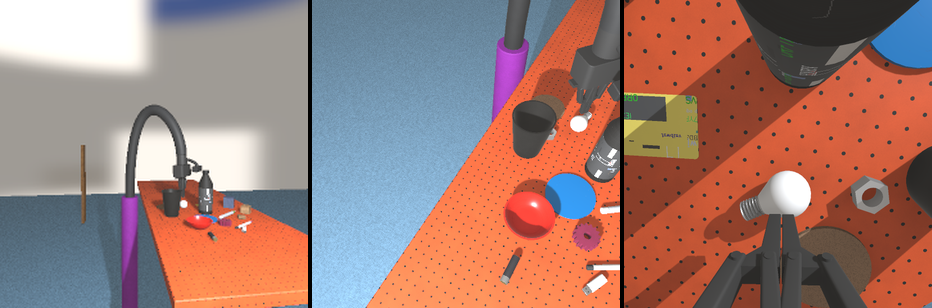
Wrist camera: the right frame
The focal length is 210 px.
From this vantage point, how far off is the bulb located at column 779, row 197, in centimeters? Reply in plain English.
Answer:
Maybe 15 cm.
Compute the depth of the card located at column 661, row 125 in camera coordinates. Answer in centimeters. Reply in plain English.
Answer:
Close to 18 cm.
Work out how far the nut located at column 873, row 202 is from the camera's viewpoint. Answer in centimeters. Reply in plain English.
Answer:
Looks like 18 cm.
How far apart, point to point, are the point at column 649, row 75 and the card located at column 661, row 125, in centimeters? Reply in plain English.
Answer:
About 4 cm, straight-line.
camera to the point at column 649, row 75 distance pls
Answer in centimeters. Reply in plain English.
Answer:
Roughly 17 cm.
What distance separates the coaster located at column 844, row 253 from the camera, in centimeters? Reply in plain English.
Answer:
Depth: 19 cm.
